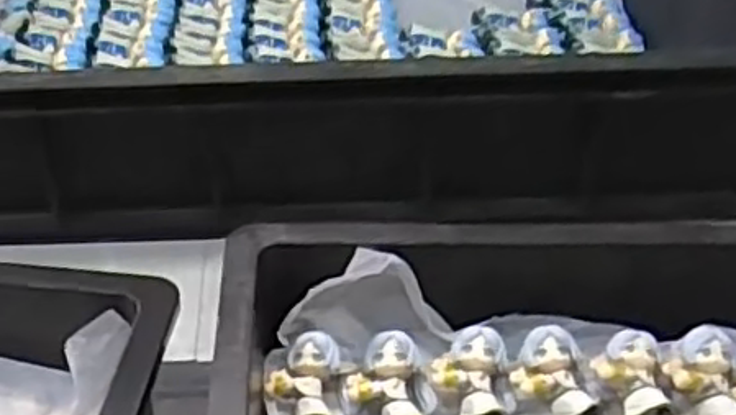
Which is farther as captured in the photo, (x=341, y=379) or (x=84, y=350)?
(x=341, y=379)

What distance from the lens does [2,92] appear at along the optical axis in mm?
529

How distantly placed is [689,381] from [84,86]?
35.4cm

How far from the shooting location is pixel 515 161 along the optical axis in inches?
23.99

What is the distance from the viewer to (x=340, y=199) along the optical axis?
1.992ft

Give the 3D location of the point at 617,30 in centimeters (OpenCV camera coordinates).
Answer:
(19.0, -13.6, 77.7)

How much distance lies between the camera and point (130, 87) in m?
0.54

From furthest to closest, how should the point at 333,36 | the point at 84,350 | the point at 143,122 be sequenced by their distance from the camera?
1. the point at 333,36
2. the point at 143,122
3. the point at 84,350

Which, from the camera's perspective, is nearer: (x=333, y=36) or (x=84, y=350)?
(x=84, y=350)

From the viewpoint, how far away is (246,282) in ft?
1.47

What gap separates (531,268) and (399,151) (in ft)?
0.40

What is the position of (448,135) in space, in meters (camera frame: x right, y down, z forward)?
(0.047, -0.043, 0.592)

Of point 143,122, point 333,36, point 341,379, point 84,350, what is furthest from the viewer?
point 333,36

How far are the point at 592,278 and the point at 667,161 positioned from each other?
0.465ft

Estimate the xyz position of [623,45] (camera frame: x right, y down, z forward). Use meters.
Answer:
(0.192, -0.122, 0.764)

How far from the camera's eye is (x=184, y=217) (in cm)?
60.0

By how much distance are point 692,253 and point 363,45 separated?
12.87 inches

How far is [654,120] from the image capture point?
0.61 m

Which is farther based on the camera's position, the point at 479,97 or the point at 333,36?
the point at 333,36

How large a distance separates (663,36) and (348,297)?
0.38m

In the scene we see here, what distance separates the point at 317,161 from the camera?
59.1 centimetres

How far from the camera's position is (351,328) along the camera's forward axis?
494 millimetres

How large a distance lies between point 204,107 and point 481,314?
0.650 ft
